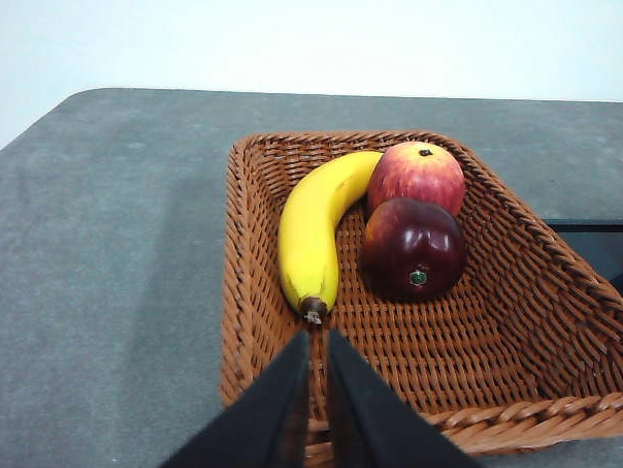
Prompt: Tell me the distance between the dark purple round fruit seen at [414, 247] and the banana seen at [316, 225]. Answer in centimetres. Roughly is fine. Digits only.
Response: 6

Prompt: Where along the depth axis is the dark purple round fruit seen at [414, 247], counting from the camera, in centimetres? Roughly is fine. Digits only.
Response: 27

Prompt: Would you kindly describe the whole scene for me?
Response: A brown woven basket sits on a grey surface, holding a yellow banana and apple-like fruits in red and dark purple tones. The background behind the surface is plain and pale. Dark, blurry gripper fingers reach in from the bottom edge of the photo.

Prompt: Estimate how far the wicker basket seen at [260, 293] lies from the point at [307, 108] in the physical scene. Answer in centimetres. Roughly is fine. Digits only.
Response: 46

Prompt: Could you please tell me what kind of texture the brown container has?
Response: A woven, wicker-like texture

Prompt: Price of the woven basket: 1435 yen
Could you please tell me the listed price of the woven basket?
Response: 1435 yen

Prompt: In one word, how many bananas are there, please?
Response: One

